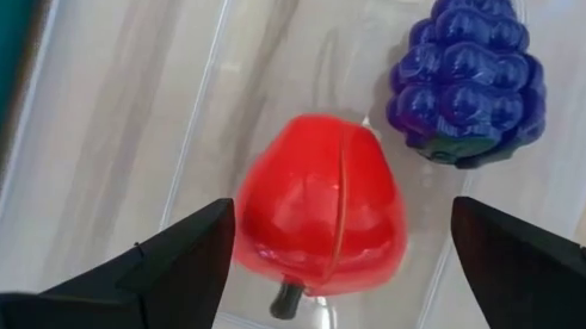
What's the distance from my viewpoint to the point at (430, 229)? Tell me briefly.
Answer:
It's about 6.1 inches away.
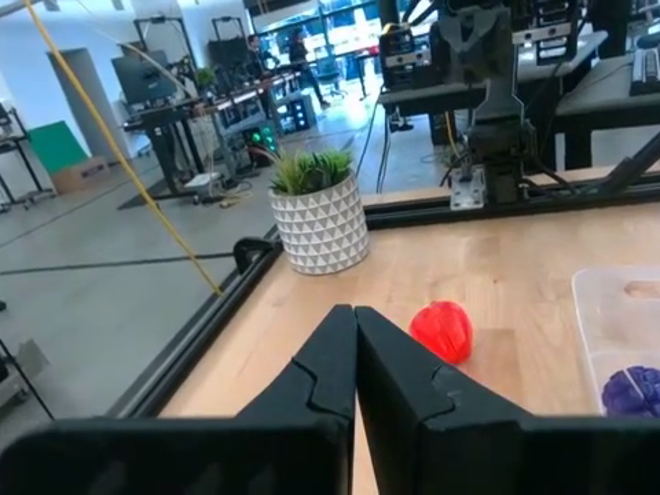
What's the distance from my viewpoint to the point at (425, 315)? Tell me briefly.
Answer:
It's about 16.7 inches away.
